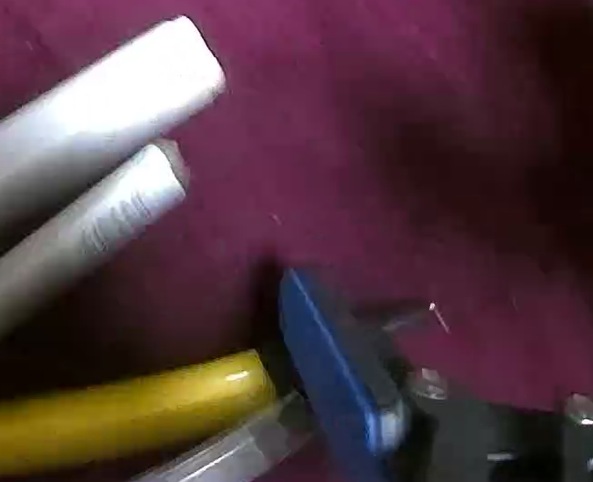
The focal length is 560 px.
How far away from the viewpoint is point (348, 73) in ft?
0.523

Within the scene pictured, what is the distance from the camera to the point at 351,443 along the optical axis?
88 millimetres

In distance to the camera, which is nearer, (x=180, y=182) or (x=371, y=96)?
(x=180, y=182)

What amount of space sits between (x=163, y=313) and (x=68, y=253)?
0.027 metres

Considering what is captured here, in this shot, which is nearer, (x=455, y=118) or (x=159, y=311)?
(x=159, y=311)

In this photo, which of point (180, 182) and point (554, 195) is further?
point (554, 195)

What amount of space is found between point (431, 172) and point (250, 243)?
0.057 metres

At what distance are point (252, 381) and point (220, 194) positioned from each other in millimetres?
48

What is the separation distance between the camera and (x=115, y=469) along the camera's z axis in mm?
119

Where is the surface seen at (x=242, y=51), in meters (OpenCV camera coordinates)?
(-0.014, -0.054, 0.152)

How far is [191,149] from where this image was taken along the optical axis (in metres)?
0.142

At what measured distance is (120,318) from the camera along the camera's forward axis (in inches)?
5.04

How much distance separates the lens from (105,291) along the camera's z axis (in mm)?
128

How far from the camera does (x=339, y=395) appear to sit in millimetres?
93

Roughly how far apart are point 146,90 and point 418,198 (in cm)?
8.1

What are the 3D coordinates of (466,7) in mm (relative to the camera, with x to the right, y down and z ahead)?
(64, -76, 179)

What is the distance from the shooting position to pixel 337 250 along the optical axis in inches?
5.76
